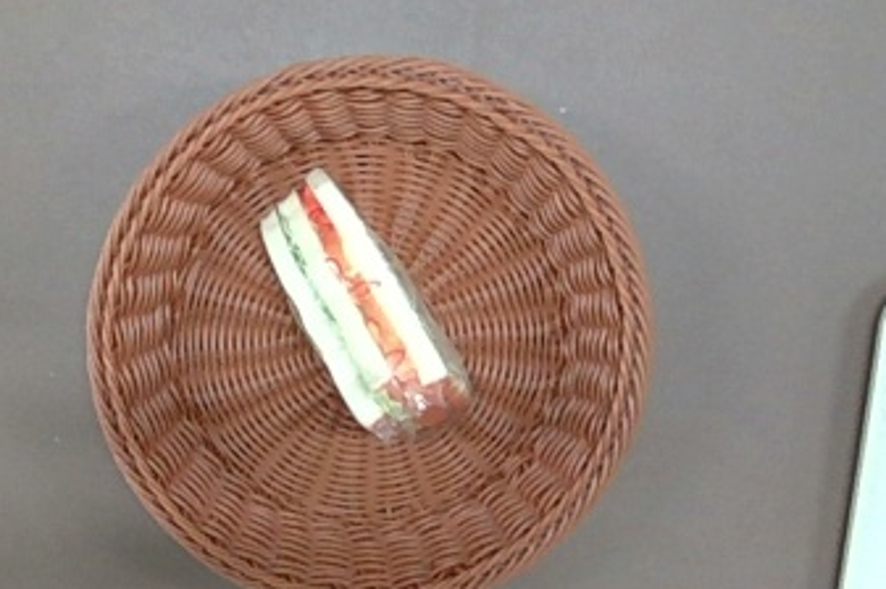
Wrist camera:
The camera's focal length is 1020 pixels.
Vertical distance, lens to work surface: 0.58 m
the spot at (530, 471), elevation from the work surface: 0.03 m
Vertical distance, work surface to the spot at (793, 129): 0.00 m
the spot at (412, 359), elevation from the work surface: 0.12 m
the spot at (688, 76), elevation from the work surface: 0.00 m
